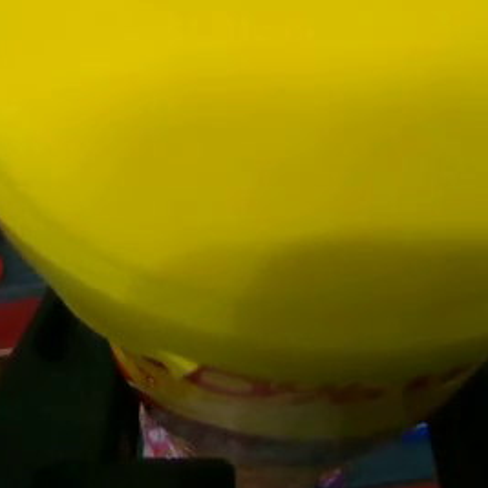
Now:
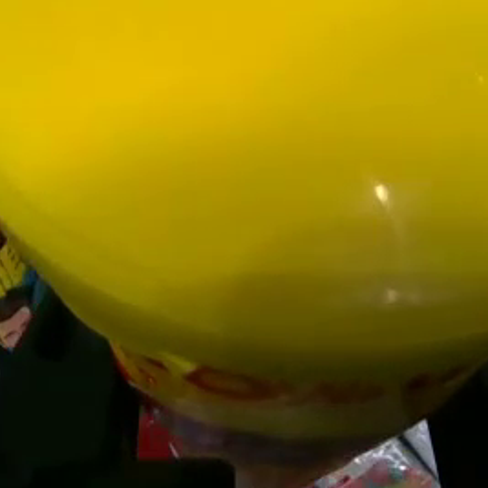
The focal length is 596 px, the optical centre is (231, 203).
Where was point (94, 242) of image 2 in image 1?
moved
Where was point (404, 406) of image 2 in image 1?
on the gripper
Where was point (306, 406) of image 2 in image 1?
on the gripper
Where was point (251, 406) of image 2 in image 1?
on the gripper
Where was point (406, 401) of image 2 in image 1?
on the gripper
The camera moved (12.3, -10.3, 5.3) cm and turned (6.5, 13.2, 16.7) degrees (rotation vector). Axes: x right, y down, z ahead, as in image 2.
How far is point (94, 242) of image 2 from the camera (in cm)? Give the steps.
In image 1: it moved, so can't triangulate
Depth ≈ 5.0 cm
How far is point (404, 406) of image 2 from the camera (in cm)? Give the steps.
In image 1: it moves with the camera, so can't triangulate
Depth ≈ 6.5 cm
